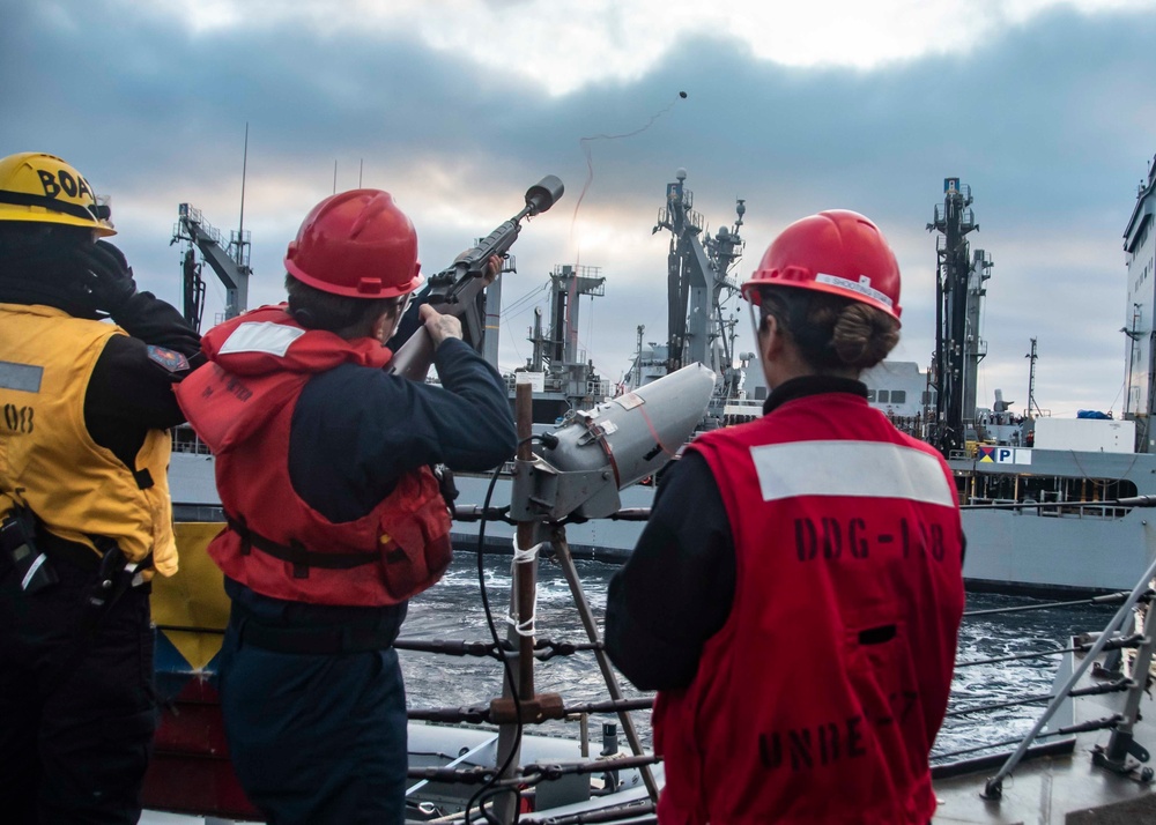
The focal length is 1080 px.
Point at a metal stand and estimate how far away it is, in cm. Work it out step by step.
Position in the image: (599, 652)
Opposite edges: (555, 532), (657, 800)
Apparent size = √((657 - 555)² + (800 - 532)²) = 287 px
Physical size ≈ 69.1 cm
Distance from the camera = focal length × physical size / apparent size = 1080 × 69.1 / 287 = 260.0 cm
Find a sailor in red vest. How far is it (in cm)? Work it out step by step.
Position in the image: (332, 508)
Opposite edges: (304, 823), (360, 190)
Apparent size = √((360 - 304)² + (823 - 190)²) = 635 px
Physical size ≈ 115.3 cm
Distance from the camera = focal length × physical size / apparent size = 1080 × 115.3 / 635 = 196.1 cm
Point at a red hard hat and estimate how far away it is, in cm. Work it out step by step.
Position in the image: (832, 260)
Opposite edges: (763, 253), (898, 268)
Apparent size = √((898 - 763)² + (268 - 253)²) = 136 px
Physical size ≈ 22.5 cm
Distance from the camera = focal length × physical size / apparent size = 1080 × 22.5 / 136 = 178.7 cm
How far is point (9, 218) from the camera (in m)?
2.21
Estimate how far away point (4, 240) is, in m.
2.23
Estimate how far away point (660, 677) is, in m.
1.68
